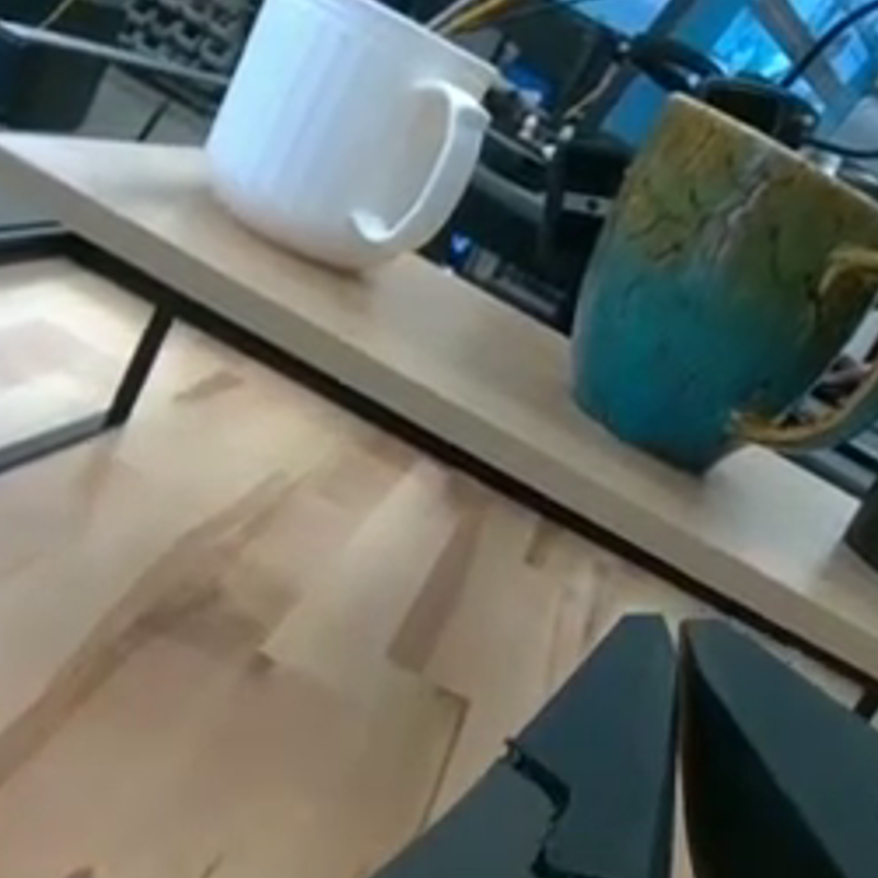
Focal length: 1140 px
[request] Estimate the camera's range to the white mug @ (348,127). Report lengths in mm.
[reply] 392
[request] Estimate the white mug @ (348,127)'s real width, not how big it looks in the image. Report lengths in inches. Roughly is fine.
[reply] 3
